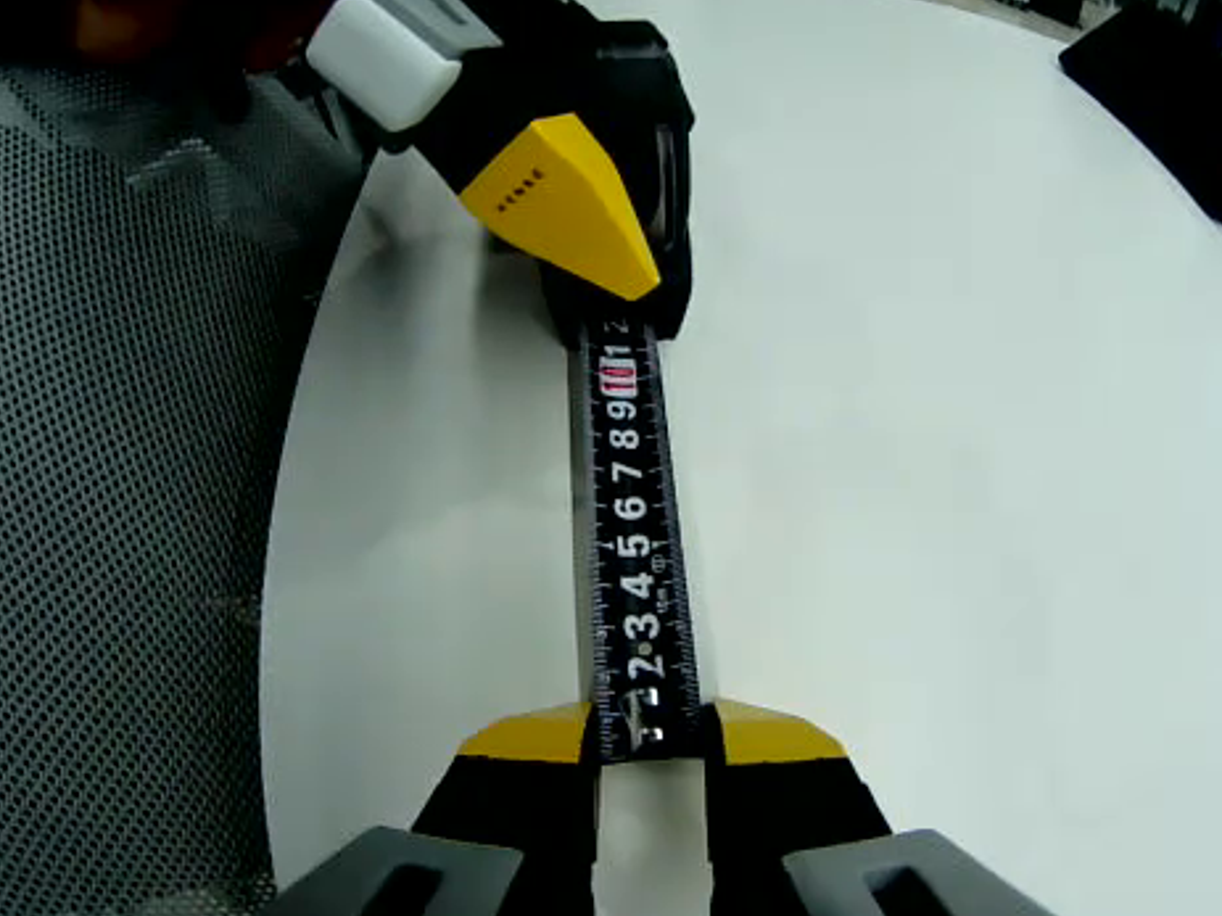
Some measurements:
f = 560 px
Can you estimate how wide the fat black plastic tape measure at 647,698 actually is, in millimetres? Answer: 22 millimetres
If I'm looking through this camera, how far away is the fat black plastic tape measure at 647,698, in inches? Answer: 4.5 inches
